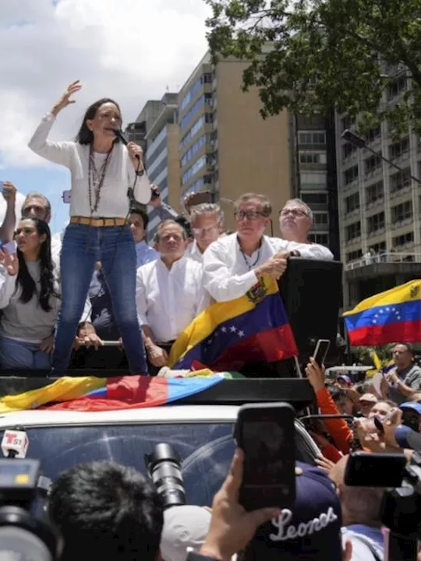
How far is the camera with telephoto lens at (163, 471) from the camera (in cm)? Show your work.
Edge pixels: (159, 442), (170, 507)
Physical size ~ 16.4 cm
Apparent size = sqrt((170 - 159)**2 + (507 - 442)**2) = 66 px
Focal length ~ 1070 px
Distance = focal length * physical size / apparent size = 1070 * 16.4 / 66 = 265.9 cm
